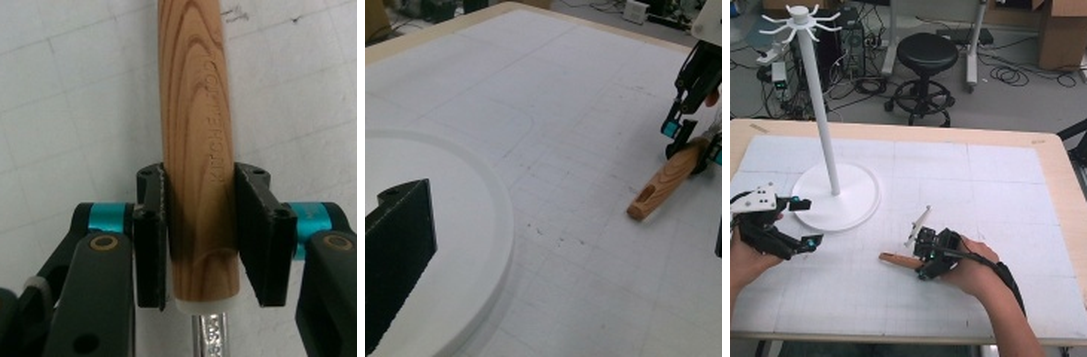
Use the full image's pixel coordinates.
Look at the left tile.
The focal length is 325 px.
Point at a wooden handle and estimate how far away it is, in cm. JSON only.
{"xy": [197, 140], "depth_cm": 8.5}
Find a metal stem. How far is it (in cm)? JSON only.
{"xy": [211, 335], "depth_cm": 8.4}
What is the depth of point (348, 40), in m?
0.110
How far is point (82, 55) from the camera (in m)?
0.110
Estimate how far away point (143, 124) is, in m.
0.110
